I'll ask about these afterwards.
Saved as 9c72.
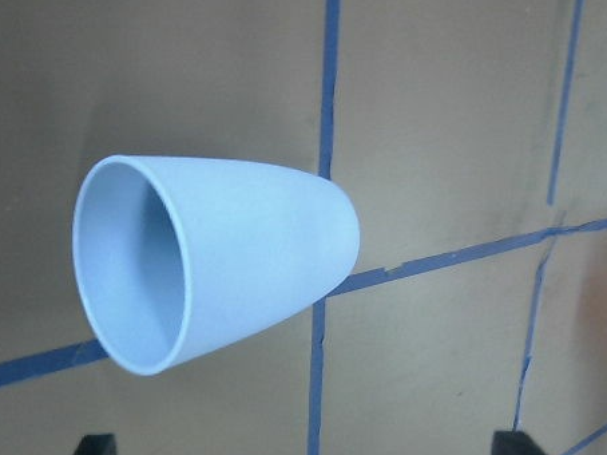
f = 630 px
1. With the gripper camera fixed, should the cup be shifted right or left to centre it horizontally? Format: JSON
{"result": "right"}
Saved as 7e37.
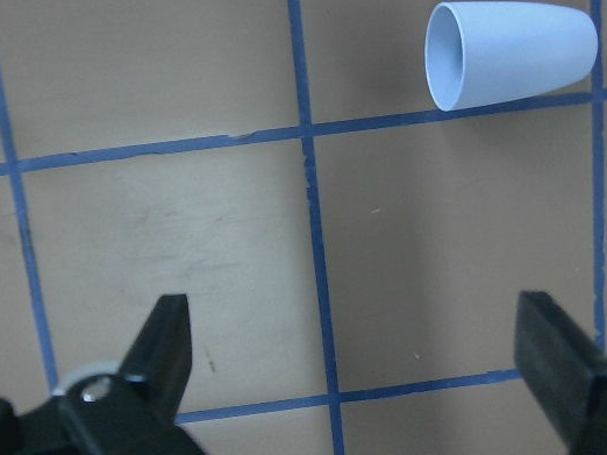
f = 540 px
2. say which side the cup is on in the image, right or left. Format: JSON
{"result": "right"}
